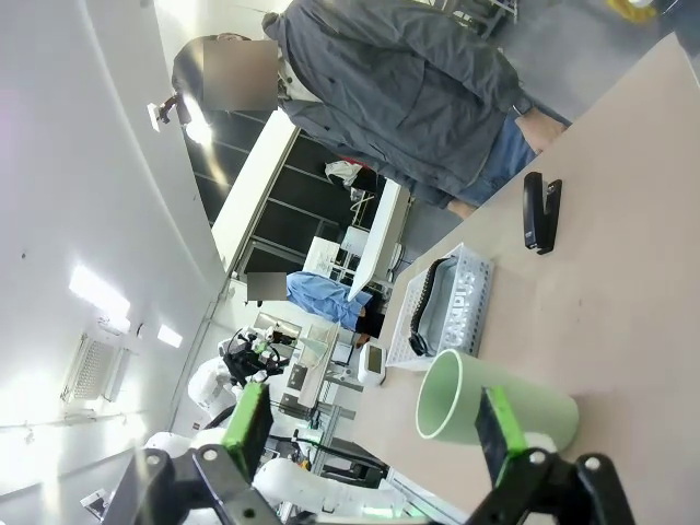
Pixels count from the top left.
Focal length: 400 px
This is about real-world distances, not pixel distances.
Between the spot at (527, 502) and the spot at (614, 31), the distance is 2.74 m.
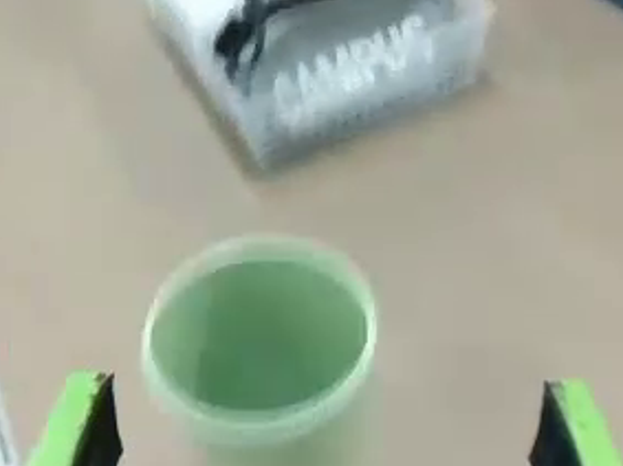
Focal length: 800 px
Between the spot at (333, 420) and the spot at (531, 368), the distance is 0.21 m.
